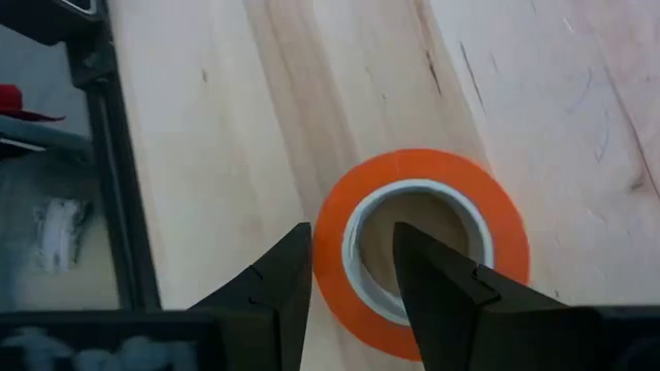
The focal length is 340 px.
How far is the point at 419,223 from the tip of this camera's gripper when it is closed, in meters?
0.025

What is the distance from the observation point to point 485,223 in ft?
0.332

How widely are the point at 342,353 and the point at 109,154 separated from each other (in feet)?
0.447

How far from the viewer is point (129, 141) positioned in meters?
0.153

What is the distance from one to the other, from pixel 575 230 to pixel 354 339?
8.5 centimetres

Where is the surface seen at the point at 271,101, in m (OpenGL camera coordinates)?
(-0.024, 0.035, -0.139)

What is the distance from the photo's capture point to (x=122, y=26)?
0.159m

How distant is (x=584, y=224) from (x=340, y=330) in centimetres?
9.1

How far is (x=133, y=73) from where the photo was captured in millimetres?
155

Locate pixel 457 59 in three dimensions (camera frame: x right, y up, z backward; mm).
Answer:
(48, 47, -123)

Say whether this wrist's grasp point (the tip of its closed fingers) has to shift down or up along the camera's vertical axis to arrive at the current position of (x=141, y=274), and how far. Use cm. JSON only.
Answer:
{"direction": "down", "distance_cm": 2.1}

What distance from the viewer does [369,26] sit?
0.132m

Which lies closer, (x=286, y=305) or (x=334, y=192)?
(x=286, y=305)

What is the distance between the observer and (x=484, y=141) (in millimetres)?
119

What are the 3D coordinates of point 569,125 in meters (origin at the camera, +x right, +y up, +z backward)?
(0.082, 0.020, -0.113)

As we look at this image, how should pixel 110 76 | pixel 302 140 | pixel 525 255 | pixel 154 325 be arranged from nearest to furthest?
pixel 154 325, pixel 525 255, pixel 302 140, pixel 110 76

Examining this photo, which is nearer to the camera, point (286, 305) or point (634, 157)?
point (286, 305)

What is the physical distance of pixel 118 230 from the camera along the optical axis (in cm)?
15.1

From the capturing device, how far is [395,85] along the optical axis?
0.419 ft

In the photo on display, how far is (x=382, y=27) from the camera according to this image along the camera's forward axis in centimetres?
13.1

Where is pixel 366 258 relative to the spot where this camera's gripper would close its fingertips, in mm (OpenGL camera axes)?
(3, -8, -14)

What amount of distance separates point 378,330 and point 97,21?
0.178 m

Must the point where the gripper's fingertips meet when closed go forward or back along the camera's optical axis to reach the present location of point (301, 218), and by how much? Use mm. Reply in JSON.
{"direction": "forward", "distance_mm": 23}

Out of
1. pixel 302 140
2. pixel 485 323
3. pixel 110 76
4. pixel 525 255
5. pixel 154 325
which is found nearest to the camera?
pixel 154 325

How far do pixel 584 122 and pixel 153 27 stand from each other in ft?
0.596

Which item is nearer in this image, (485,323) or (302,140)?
(485,323)
